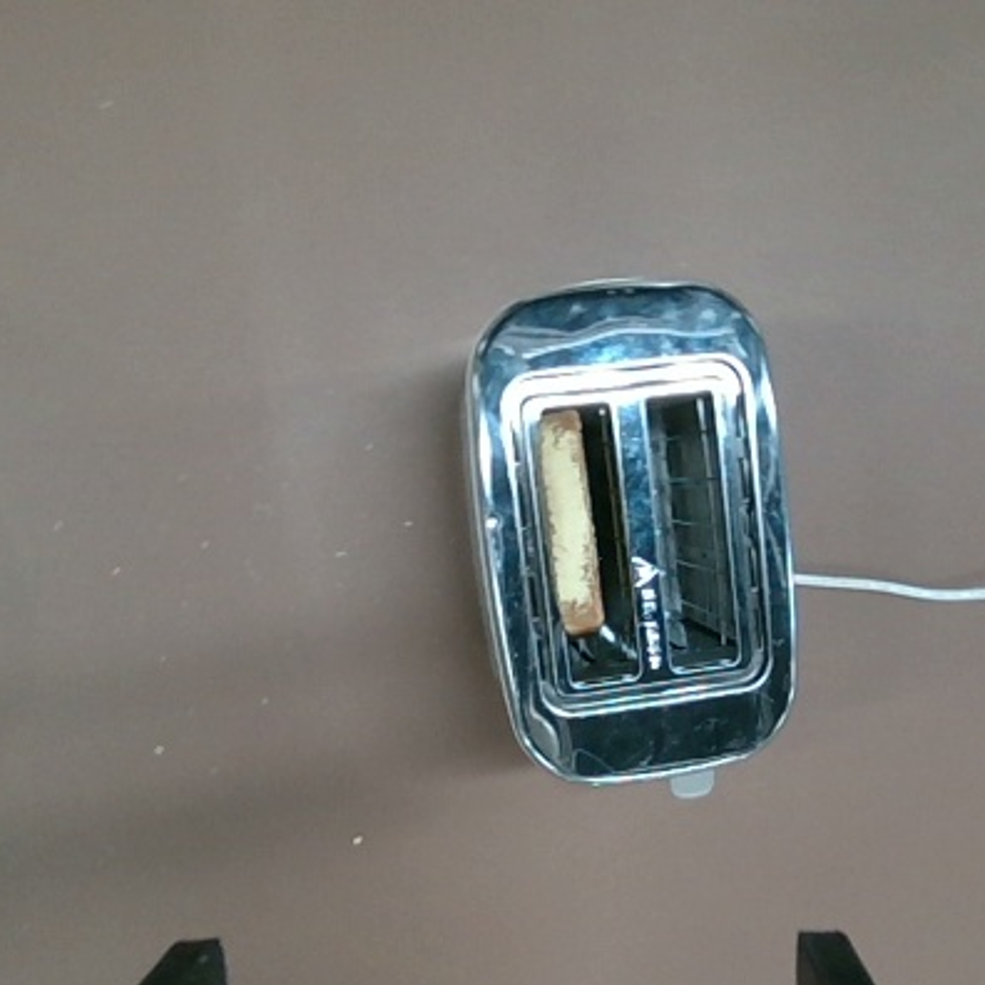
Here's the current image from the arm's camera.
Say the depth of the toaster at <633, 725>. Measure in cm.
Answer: Approximately 47.8 cm.
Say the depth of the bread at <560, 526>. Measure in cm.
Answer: Approximately 46.6 cm.
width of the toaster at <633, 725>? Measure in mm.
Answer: Approximately 152 mm.
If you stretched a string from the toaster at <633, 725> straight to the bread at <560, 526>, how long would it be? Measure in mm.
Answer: Approximately 104 mm.
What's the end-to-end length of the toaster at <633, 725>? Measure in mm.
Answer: Approximately 242 mm.
